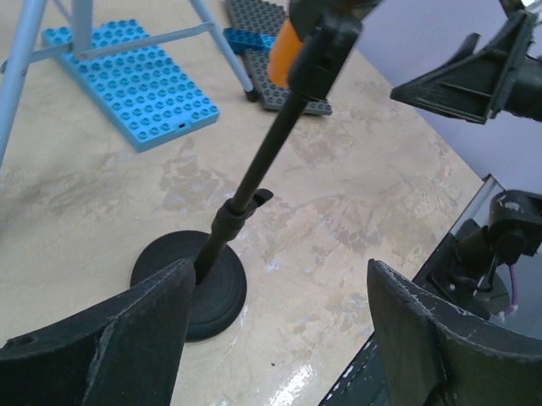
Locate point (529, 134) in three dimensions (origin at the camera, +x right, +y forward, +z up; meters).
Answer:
(0.515, 0.681, 0.136)

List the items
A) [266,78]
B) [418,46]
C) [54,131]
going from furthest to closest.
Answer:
[418,46] → [266,78] → [54,131]

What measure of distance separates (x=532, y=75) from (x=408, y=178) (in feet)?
0.998

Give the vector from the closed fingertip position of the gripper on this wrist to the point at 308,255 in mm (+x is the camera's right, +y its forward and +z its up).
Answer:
(44, 311, -40)

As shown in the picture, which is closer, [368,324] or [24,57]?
[24,57]

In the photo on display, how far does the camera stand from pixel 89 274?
0.347 meters

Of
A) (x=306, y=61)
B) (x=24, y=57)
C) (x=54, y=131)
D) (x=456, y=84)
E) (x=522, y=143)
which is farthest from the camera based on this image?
(x=522, y=143)

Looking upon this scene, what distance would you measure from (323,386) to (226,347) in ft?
0.370

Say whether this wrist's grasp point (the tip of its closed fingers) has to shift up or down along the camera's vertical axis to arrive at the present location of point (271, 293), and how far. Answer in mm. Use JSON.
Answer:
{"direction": "down", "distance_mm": 76}

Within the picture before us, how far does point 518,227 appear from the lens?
1.481 ft

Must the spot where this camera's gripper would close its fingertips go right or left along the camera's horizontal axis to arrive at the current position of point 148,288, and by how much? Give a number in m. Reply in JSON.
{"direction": "left", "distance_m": 0.039}

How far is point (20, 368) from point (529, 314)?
70.1cm

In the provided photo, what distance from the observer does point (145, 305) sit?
101 mm

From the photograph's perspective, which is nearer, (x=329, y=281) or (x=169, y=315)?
(x=169, y=315)

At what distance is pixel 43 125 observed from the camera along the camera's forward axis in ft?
1.345

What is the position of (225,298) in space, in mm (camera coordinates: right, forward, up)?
(-45, 369, -96)

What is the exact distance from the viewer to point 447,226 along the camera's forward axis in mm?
613

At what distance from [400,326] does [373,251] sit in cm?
42.7

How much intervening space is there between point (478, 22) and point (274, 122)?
673 mm

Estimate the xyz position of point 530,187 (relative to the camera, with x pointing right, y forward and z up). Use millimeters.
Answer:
(545, 718, 33)

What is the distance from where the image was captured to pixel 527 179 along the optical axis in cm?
71.7

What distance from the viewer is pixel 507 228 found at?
1.510 ft

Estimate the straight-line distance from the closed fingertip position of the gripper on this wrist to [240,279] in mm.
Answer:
249

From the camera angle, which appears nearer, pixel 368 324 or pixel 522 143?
pixel 368 324

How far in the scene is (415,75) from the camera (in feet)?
2.558

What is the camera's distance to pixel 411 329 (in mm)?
88

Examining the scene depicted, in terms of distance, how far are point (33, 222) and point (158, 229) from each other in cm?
11.1
